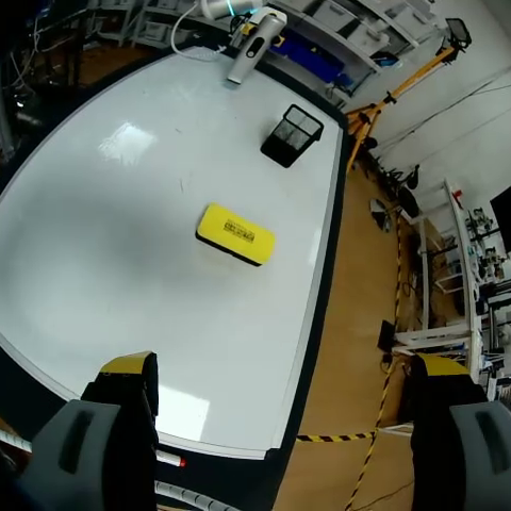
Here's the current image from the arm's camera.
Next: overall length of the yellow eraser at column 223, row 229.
roughly 4.2 inches

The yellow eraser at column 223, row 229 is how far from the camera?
roughly 11.5 inches

